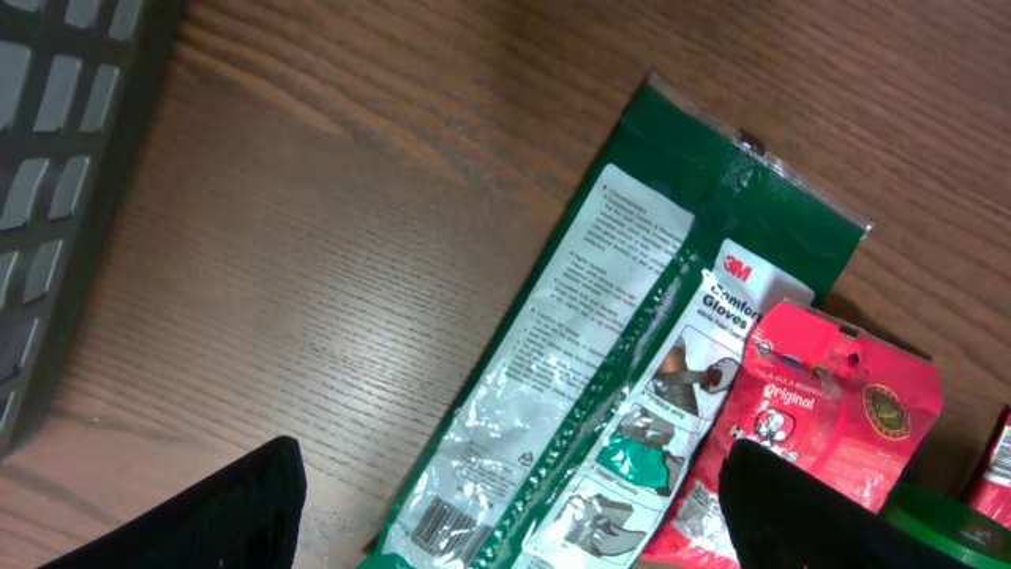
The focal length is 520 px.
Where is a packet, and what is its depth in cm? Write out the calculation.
Pixel: (697, 236)
Endpoints: (505, 320), (694, 444)
Size in the image = √((694 - 505)² + (444 - 320)²) = 226 px
True size ≈ 11.8 cm
Distance = focal length · true size / size in the image = 520 · 11.8 / 226 = 27.2 cm
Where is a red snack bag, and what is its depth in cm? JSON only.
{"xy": [833, 400], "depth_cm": 24.9}
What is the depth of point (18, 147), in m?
0.161
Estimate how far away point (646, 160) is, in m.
0.248
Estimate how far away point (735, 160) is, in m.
0.252
